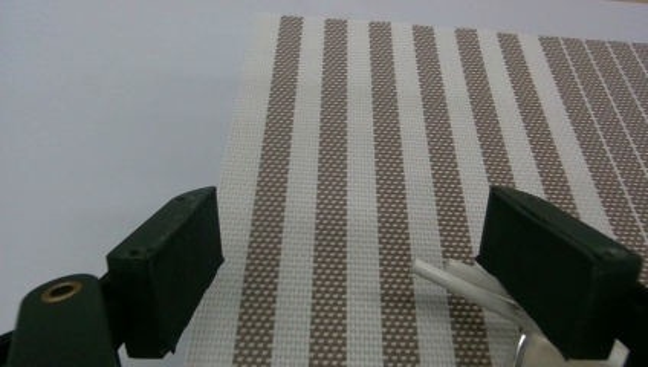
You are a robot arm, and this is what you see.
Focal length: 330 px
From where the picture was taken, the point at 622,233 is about 12.5 centimeters away.
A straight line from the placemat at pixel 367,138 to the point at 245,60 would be 6.9 centimeters long.
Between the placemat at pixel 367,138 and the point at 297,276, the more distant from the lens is the placemat at pixel 367,138.
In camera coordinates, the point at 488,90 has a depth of 15.5 centimeters.
